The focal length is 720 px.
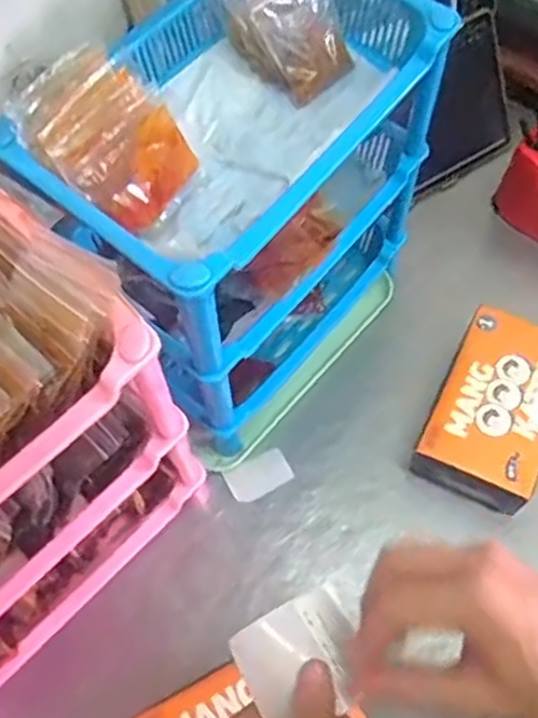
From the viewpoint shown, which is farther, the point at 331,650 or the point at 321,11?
the point at 321,11

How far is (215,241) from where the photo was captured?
1.669 feet

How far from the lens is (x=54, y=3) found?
0.584 m

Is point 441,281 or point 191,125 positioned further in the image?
point 441,281

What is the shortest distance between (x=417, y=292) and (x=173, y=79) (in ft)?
1.158

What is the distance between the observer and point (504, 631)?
1.080 feet

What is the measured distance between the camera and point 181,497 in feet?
2.176

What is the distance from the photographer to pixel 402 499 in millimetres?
718

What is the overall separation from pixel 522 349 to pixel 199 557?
1.232 ft

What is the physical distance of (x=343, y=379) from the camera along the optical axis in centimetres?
77.0

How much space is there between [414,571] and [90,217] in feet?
0.950

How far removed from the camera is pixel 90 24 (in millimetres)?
599

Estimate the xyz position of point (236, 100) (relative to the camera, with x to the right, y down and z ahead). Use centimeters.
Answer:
(-2.6, -20.5, 56.7)

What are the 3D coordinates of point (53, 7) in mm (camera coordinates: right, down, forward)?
(-176, -287, 585)

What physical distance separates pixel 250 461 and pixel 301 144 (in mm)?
328

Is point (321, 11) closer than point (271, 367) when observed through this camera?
Yes

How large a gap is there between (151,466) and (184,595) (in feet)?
0.623

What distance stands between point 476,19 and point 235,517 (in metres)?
0.624

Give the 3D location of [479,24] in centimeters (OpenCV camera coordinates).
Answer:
(24.4, -38.8, 82.2)

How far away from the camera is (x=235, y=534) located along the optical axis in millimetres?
704

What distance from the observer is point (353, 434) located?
2.461 ft

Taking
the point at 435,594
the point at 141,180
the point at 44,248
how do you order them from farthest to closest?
the point at 141,180, the point at 44,248, the point at 435,594

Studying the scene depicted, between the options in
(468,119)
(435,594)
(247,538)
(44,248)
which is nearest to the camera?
(435,594)
